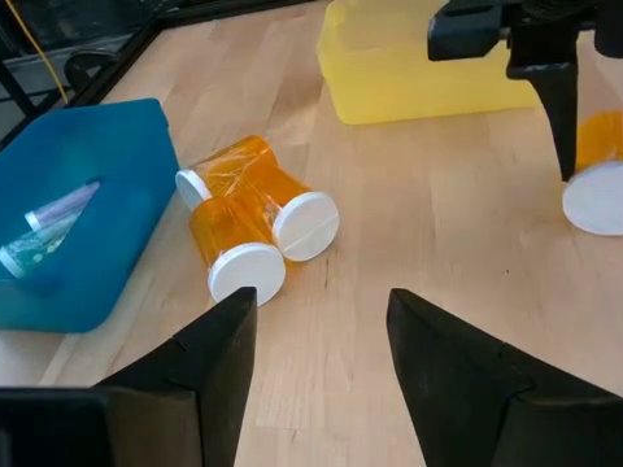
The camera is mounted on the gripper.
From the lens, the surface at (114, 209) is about 11 inches away.
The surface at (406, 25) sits 16 inches from the camera.
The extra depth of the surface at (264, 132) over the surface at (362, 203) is 4 inches.
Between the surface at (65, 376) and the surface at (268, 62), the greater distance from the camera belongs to the surface at (268, 62).
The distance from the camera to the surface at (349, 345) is 9 inches.
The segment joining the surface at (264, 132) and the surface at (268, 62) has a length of 6 inches.
